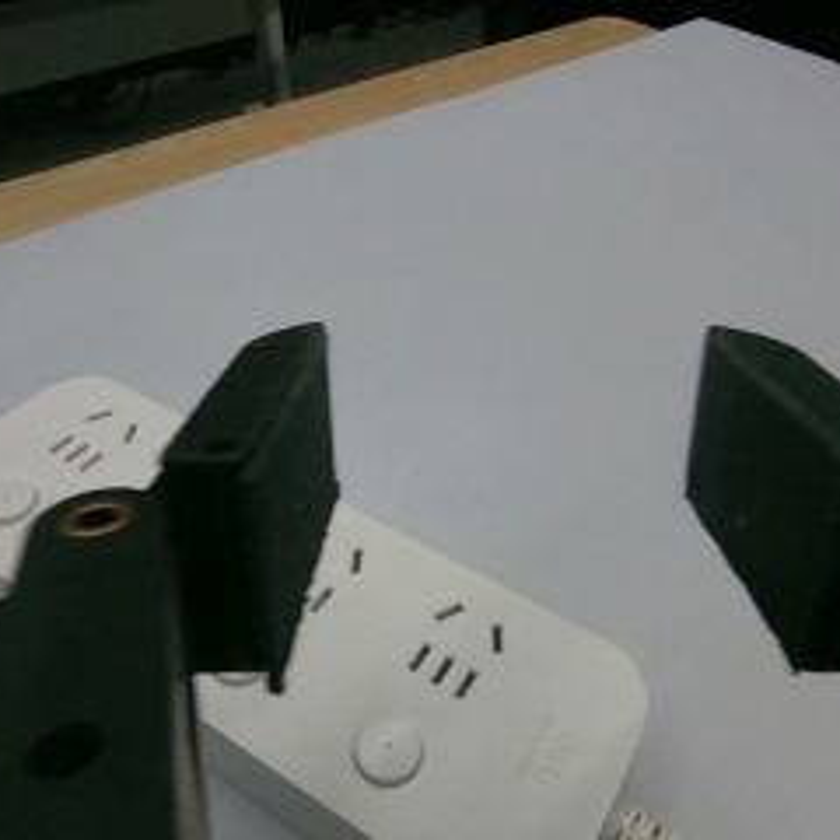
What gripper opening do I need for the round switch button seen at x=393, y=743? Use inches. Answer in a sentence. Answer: To grasp the round switch button seen at x=393, y=743, the gripper must open about 0.5 inches.
